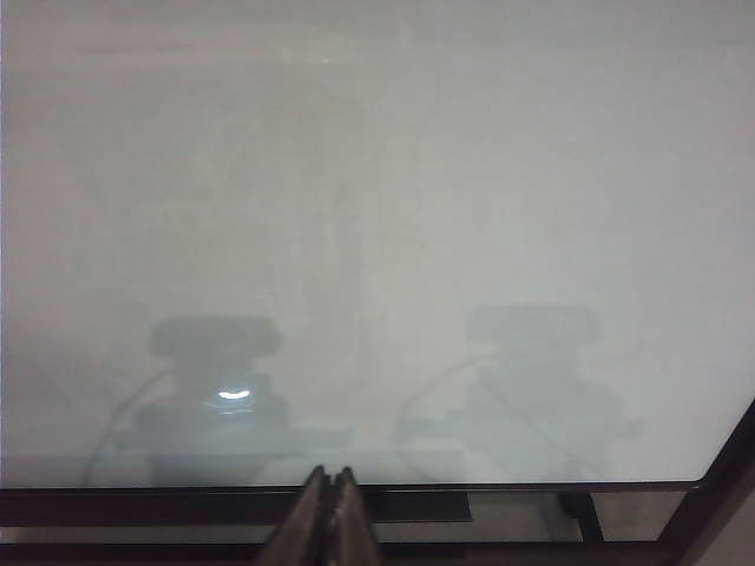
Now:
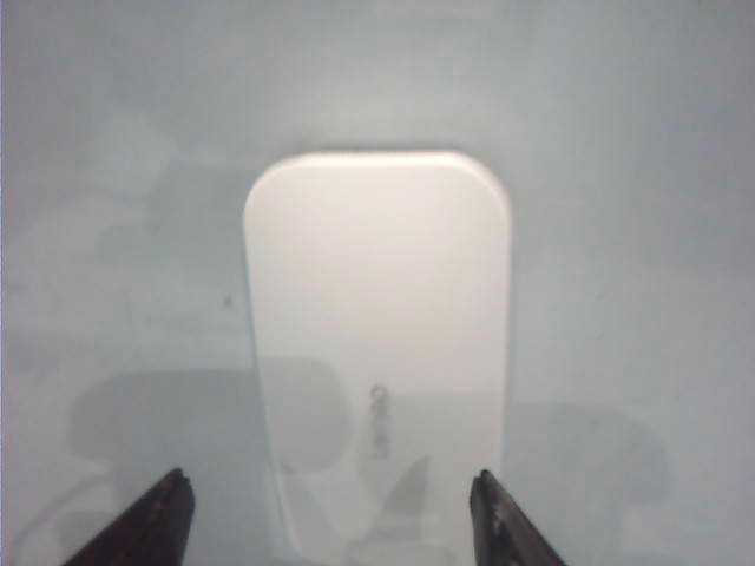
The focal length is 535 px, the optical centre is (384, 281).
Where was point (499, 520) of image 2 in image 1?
on the gripper
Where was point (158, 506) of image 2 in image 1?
on the gripper
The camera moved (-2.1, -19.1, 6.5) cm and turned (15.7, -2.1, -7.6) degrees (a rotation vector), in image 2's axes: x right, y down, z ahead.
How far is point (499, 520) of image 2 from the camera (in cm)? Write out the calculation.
In image 1: it moves with the camera, so can't triangulate
Depth ≈ 8.5 cm
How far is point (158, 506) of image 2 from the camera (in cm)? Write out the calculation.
In image 1: it moves with the camera, so can't triangulate
Depth ≈ 8.8 cm
